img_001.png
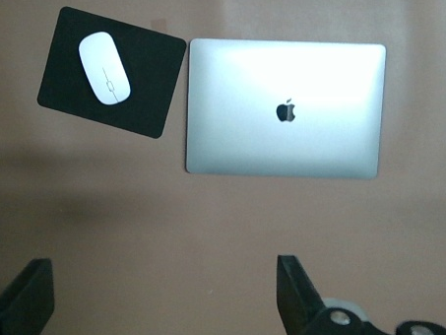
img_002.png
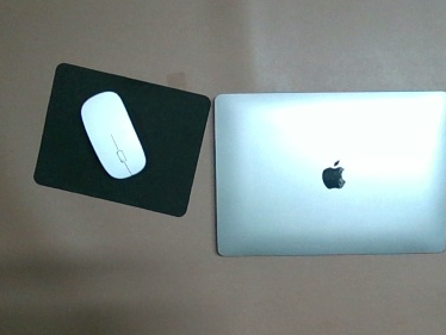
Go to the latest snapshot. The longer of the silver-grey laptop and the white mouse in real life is the silver-grey laptop.
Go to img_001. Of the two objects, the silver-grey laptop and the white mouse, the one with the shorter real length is the white mouse.
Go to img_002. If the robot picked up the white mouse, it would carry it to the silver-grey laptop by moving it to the right in the frame.
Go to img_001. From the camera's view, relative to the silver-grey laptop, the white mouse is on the left.
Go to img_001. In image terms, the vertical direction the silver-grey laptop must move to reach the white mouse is up.
